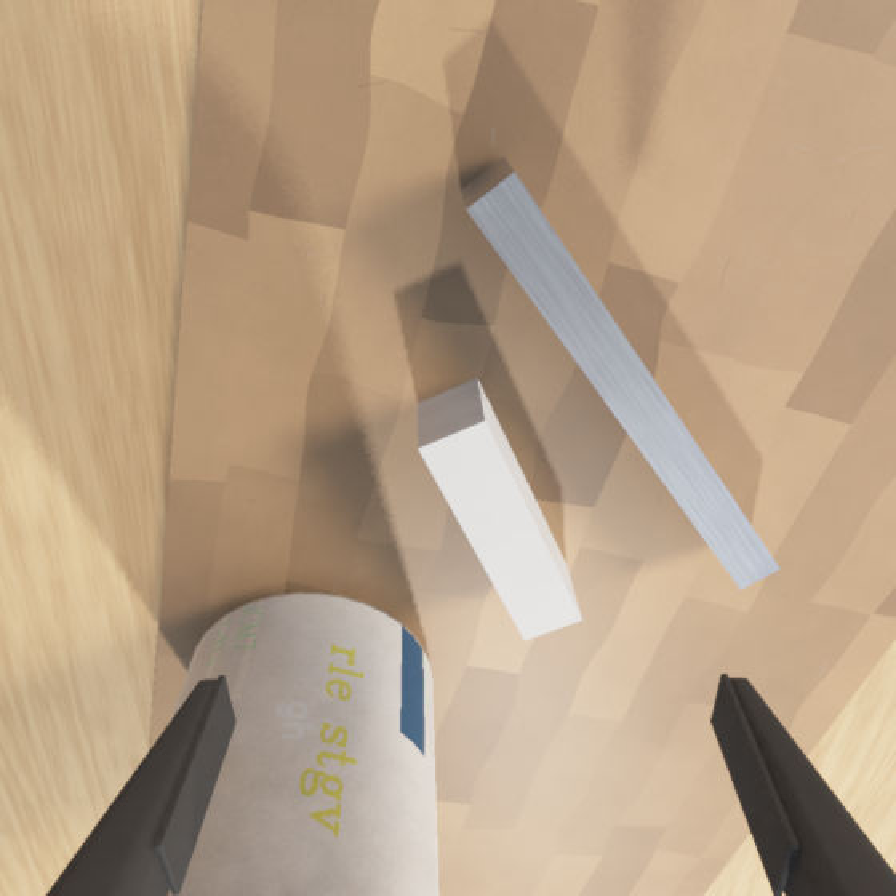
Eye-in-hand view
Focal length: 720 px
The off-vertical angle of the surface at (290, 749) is 0°.
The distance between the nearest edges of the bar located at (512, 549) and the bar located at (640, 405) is 23 millimeters.
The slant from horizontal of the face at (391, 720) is 90°.
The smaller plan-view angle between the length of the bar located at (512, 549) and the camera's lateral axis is 66°.
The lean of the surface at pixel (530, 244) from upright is 90°.
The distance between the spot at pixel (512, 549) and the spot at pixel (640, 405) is 47 millimeters.
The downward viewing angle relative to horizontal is 60°.
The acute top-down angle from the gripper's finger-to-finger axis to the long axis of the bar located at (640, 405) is 54°.
